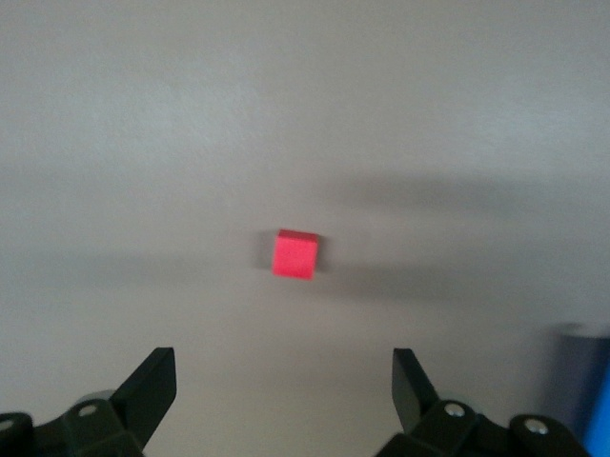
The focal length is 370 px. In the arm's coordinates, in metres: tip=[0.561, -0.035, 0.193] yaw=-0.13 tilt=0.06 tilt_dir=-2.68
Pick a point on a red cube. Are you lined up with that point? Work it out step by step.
Red cube: pixel (294, 254)
Going straight down, the gripper lands at: (305, 278)
Offset right in the picture ≈ -0.006 m
Offset up in the picture ≈ 0.026 m
Picture right, in the arm's axes = (cos(yaw), sin(yaw)) = (cos(-0.13), sin(-0.13)) = (0.992, -0.130)
Picture up, in the arm's axes = (-sin(yaw), cos(yaw)) = (0.130, 0.992)
Move = offset right × picture right + offset up × picture up = -0.006 × (0.992, -0.130) + 0.026 × (0.130, 0.992) = (-0.003, 0.027) m
Target = tip + move = (0.561, -0.035) + (-0.003, 0.027) = (0.558, -0.008) m
Length of the move = √((-0.003)² + 0.027²) = 0.027 m
Lined up (within 0.02 m)? 0.027 ≥ 0.02, so no
